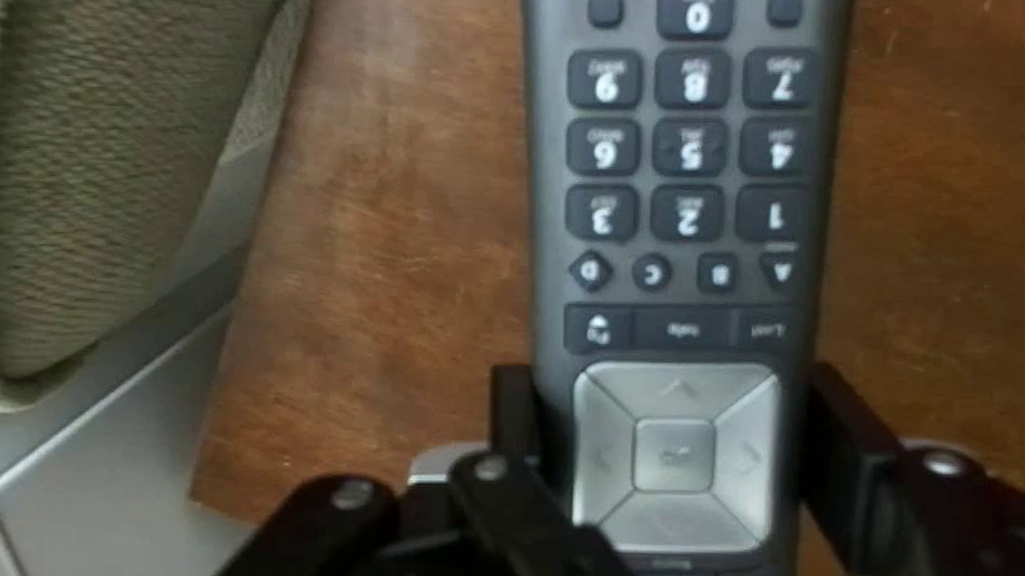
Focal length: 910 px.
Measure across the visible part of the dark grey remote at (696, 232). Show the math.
True size ≈ 4.6 cm
Opposite edges: (534, 232), (824, 232)
Size in the image = 824 − 534 = 290 px
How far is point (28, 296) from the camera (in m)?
0.224
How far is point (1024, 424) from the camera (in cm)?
29.7
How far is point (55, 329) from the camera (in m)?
0.243
